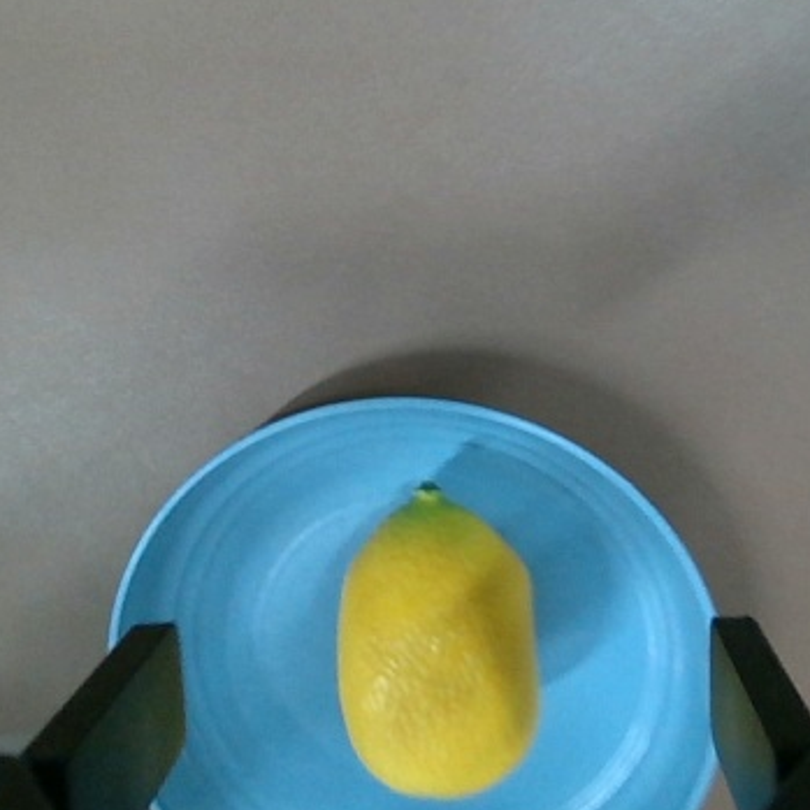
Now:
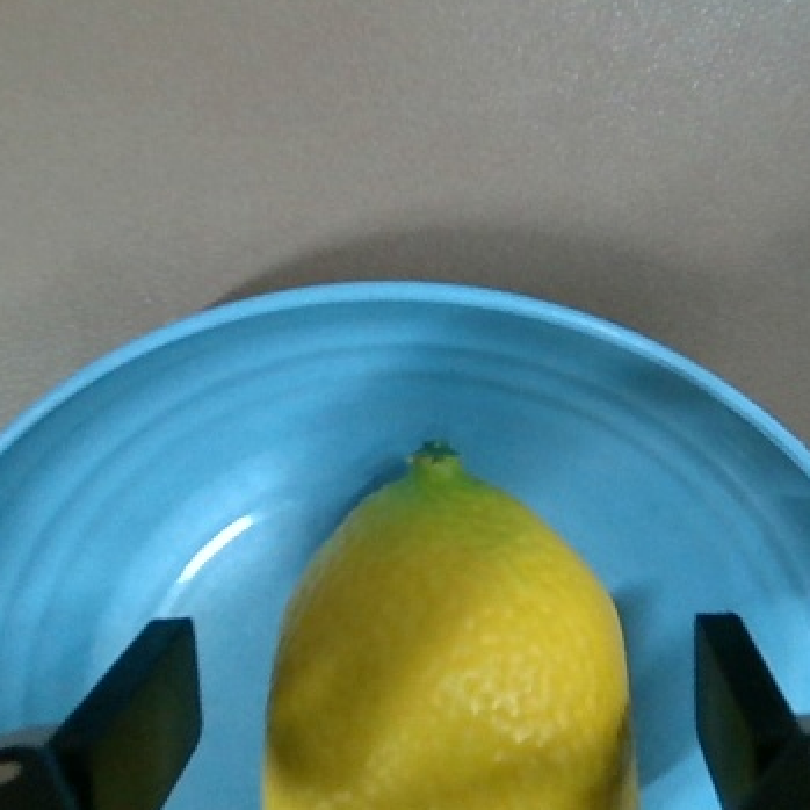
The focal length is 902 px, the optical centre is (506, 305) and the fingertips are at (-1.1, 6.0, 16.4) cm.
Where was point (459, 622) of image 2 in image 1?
[436, 583]
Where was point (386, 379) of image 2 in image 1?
[402, 441]
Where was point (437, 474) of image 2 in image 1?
[428, 502]
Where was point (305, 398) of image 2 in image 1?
[354, 451]
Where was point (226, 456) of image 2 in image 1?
[310, 480]
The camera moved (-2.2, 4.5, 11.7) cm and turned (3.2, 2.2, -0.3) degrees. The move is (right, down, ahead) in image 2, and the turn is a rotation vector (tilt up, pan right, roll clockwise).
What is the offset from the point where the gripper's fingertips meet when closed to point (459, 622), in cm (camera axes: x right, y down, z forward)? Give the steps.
Same point in image 1: (436, 583)
Lens distortion: small
With the camera's turn undone = (436, 583) rotated by (-3.2, -2.2, 0.3) degrees = (398, 640)
Parallax in x = 398 - 459 = -61 px
Pixels from centre = 398 - 506 = -108 px
Depth = (focal length × move right - pixels from centre × move ahead) / parallax = (902 × (-2.2) - (-108) × 11.7) / (-61) = (-1984.4 - (-1263.6)) / (-61) = -720.8 / (-61) = 11.8 cm
Right of the camera = (x - centre x) × depth / focal length = (459 - 506) × 11.8 / 902 = -0.6 cm
Down from the camera = (y - centre y) × depth / focal length = (622 - 305) × 11.8 / 902 = 4.1 cm
From the fingertips = (right, down, depth) - fingertips = (-0.6, 4.1, 11.8) - (-1.1, 6.0, 16.4) = (0.5, -1.9, -4.6) cm
Between the fingers? no
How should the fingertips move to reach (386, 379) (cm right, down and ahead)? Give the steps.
Same point in image 1: (402, 441)
Lens distortion: small
With the camera's turn undone = (402, 441) rotated by (-3.2, -2.2, 0.3) degrees = (365, 493)
Parallax in y = 493 - 379 = 114 px
Pixels from centre = 493 - 305 = 188 px
Depth = (focal length × move down - pixels from centre × move ahead) / parallax = (902 × 4.5 - 188 × 11.7) / 114 = (4059 - 2199.6) / 114 = 1859.4 / 114 = 16.3 cm
Right of the camera = (x - centre x) × depth / focal length = (386 - 506) × 16.3 / 902 = -2.2 cm
Down from the camera = (y - centre y) × depth / focal length = (379 - 305) × 16.3 / 902 = 1.3 cm
From the fingertips = (right, down, depth) - fingertips = (-2.2, 1.3, 16.3) - (-1.1, 6.0, 16.4) = (-1.1, -4.7, -0.1) cm
Between the fingers? no
